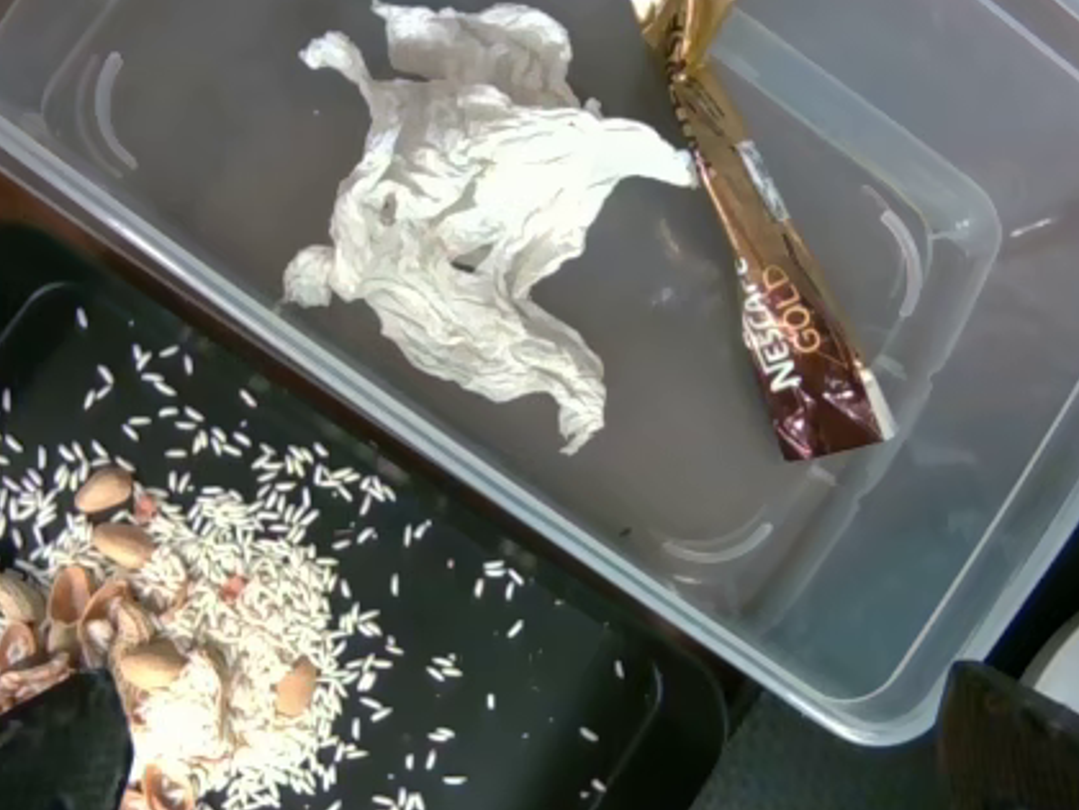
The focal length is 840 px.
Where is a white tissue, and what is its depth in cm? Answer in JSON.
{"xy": [494, 165], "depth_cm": 24.2}
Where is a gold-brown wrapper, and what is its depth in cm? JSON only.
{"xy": [831, 415], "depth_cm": 27.0}
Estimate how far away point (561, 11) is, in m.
0.29
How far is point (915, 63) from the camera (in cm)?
26.1
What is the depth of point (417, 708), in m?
0.28
